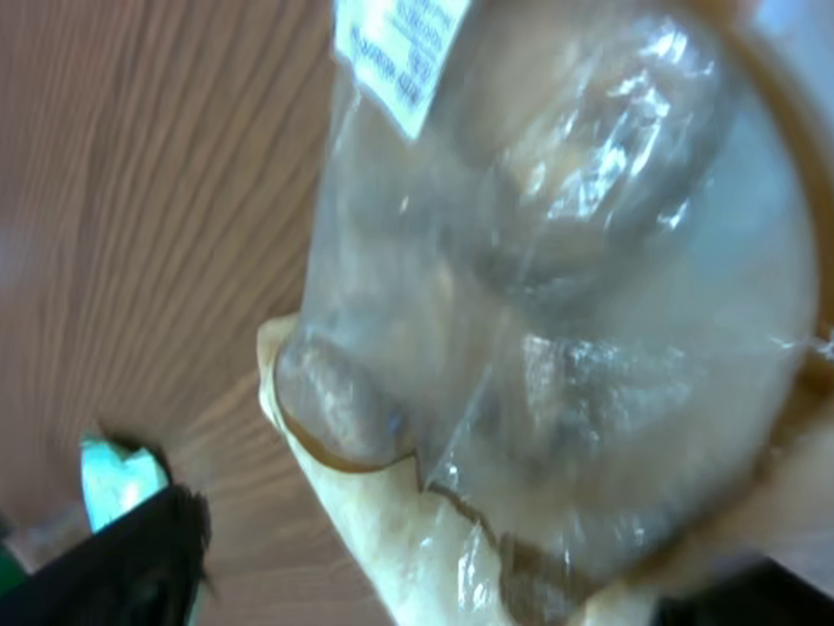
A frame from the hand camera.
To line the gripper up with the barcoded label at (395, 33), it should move 0.9 centimetres to the left and 7.6 centimetres up.
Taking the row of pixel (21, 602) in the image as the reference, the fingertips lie above it.
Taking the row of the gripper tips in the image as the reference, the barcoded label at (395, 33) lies above it.
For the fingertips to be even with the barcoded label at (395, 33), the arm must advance 7.7 centimetres.
